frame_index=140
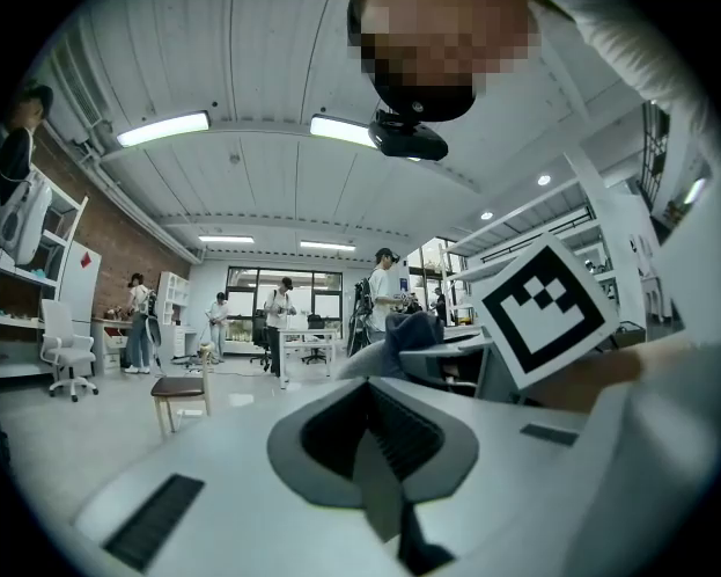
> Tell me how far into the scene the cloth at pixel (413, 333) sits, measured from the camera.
0.18 metres.
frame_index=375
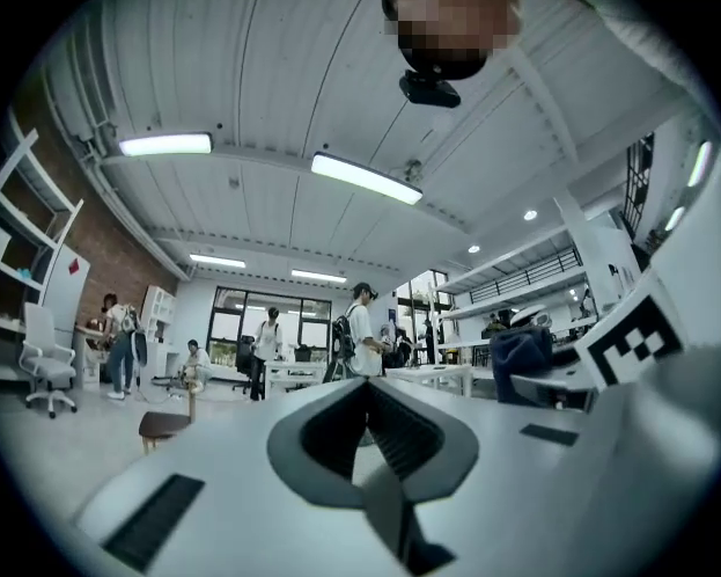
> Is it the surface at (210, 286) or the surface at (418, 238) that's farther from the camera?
The surface at (210, 286).
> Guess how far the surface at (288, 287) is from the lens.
4.86 metres.
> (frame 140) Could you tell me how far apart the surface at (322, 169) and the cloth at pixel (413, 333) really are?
2.65 metres.
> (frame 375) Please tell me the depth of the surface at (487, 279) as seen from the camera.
2.16 metres.
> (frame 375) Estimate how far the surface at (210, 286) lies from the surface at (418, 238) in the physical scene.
5.40 metres.
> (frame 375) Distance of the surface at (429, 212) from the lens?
2.22 metres.
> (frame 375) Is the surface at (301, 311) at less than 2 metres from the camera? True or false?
False.
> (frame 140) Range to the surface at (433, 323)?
0.18 metres.
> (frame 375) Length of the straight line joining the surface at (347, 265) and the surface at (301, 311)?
2.06 metres.
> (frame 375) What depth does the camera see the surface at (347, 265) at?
3.77 metres.
